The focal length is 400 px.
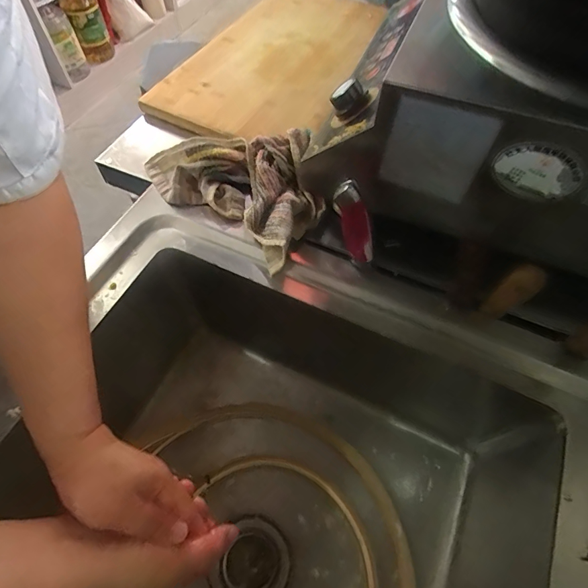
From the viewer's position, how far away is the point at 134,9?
2.184m

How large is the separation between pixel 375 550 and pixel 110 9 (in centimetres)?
264.0

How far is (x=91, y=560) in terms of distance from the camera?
299 mm

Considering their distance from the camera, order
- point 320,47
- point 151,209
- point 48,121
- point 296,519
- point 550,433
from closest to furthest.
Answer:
point 48,121, point 550,433, point 296,519, point 320,47, point 151,209

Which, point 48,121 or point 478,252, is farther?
point 478,252

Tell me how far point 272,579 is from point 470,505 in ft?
1.005

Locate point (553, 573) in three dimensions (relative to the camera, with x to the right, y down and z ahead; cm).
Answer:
(23.2, 24.9, 35.3)

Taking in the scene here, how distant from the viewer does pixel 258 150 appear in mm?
544

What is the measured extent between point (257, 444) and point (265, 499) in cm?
7.9

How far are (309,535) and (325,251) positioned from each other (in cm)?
40.2

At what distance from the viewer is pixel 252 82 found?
65.9 cm

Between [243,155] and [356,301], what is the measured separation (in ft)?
0.853

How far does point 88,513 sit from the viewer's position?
0.305 metres

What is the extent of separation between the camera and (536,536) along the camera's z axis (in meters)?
0.532

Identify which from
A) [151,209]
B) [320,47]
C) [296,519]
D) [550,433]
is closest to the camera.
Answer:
[550,433]

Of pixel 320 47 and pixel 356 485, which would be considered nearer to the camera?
pixel 356 485

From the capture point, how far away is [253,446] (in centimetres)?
62.5

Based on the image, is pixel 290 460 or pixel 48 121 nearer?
pixel 48 121

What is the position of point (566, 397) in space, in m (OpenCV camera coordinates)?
(0.285, 0.109, 0.415)

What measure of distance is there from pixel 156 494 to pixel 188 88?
1.992 feet

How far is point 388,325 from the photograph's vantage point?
0.453 m

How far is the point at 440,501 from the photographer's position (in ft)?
1.929

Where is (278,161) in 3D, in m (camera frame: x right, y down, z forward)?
(-0.021, -0.177, 0.528)
